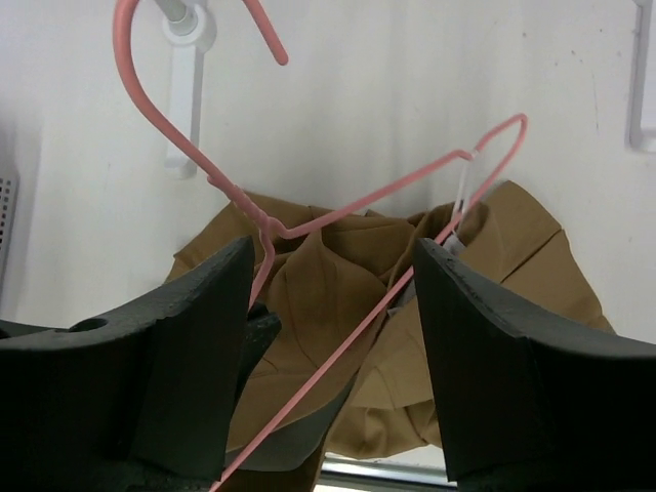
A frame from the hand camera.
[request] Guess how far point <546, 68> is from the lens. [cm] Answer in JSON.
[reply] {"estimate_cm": 48.9}
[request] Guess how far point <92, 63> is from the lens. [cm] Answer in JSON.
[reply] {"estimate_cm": 57.7}
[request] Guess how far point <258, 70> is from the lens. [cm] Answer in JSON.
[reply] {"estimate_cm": 54.3}
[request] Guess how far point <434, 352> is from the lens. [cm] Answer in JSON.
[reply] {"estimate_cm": 12.3}
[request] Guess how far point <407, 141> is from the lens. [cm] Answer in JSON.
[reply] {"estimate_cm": 49.2}
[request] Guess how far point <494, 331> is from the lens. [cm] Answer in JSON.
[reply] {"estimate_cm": 8.1}
